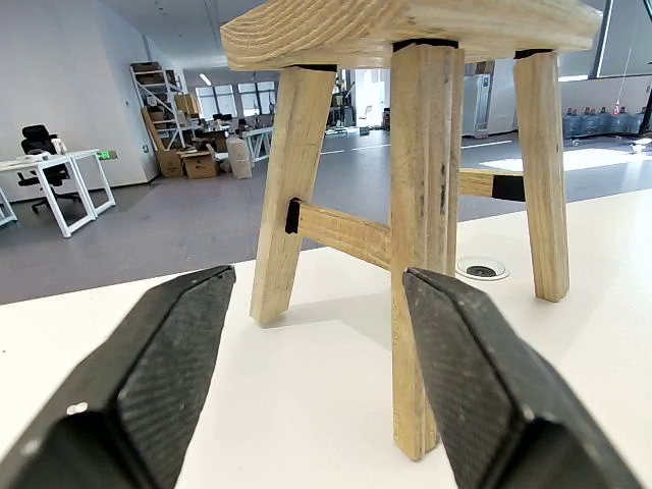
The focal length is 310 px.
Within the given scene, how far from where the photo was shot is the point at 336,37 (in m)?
0.127

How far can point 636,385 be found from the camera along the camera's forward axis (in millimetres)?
202

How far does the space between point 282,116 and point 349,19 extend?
0.102 metres

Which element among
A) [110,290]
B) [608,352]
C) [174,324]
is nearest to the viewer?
[174,324]

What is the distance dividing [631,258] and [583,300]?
12.5 cm

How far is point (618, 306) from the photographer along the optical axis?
0.913 ft

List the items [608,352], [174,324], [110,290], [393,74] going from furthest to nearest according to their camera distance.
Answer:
1. [110,290]
2. [608,352]
3. [393,74]
4. [174,324]

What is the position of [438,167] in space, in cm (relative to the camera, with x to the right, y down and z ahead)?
(4.9, -4.0, 13.4)

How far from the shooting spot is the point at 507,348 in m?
0.058

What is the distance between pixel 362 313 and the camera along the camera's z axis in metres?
0.307

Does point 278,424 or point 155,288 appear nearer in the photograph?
point 155,288

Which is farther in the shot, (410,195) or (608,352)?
(608,352)

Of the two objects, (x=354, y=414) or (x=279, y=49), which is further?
(x=354, y=414)

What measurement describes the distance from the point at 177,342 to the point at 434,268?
0.115m

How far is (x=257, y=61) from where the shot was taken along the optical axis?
17.2 centimetres

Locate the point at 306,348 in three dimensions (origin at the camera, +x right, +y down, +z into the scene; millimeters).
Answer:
(-17, 78, 270)

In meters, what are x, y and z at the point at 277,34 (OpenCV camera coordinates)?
(-0.024, -0.111, 0.152)

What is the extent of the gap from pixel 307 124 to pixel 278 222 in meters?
0.079

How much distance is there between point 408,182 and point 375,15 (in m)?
0.062

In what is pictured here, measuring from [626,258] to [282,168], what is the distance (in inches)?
15.71

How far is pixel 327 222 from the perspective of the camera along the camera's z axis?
0.682 ft

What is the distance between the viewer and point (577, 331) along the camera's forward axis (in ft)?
0.840

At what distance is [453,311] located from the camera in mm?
68
